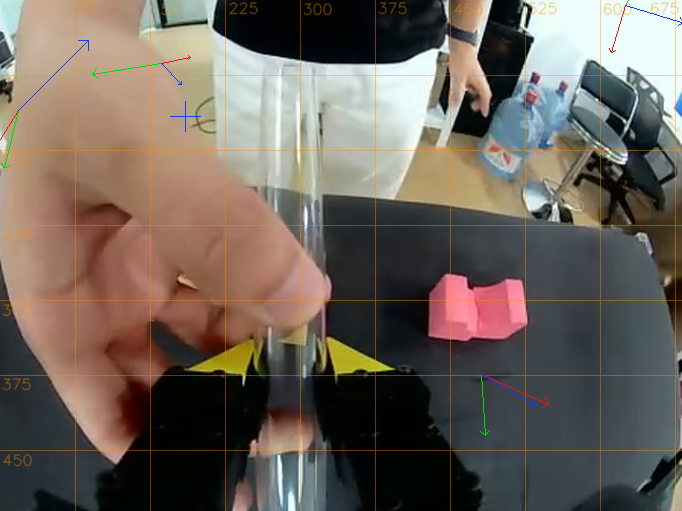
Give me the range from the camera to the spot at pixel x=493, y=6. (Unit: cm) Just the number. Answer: 110.0
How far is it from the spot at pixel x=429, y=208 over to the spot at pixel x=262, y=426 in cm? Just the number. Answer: 29.4
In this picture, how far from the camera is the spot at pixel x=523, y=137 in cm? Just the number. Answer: 127.2
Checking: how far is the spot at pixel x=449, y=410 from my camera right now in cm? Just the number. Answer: 22.7
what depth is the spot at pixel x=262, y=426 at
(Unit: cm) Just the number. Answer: 8.7
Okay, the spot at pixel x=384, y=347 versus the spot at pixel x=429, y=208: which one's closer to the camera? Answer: spot at pixel x=384, y=347
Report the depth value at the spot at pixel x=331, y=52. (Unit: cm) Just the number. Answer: 35.7
